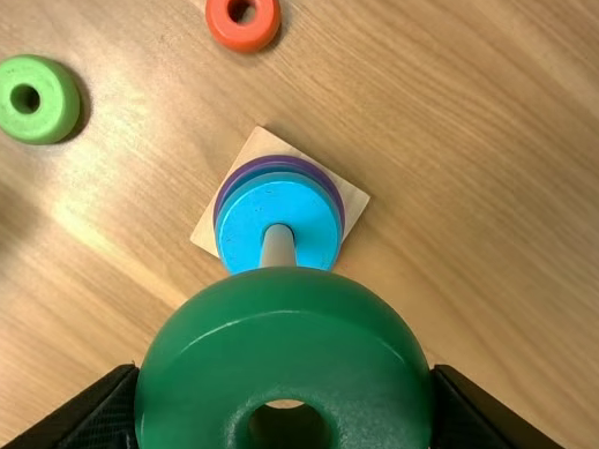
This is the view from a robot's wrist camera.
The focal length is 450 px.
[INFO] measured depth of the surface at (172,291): 0.307 m
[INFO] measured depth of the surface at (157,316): 0.310 m
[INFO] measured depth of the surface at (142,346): 0.314 m
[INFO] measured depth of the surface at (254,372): 0.078 m
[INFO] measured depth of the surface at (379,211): 0.301 m
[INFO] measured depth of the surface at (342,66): 0.282 m
